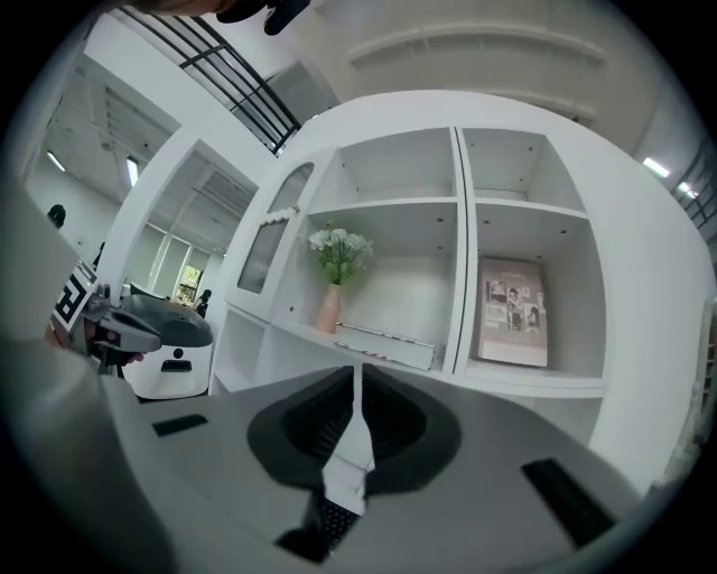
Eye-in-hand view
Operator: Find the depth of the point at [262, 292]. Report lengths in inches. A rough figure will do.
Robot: 16in
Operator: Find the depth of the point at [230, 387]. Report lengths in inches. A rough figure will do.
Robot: 16in
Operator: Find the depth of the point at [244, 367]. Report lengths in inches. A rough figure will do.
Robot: 22in
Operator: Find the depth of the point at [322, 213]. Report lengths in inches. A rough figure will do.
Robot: 17in
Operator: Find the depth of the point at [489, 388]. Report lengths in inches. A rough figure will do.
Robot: 7in
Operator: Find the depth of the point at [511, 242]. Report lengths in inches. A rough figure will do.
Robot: 13in
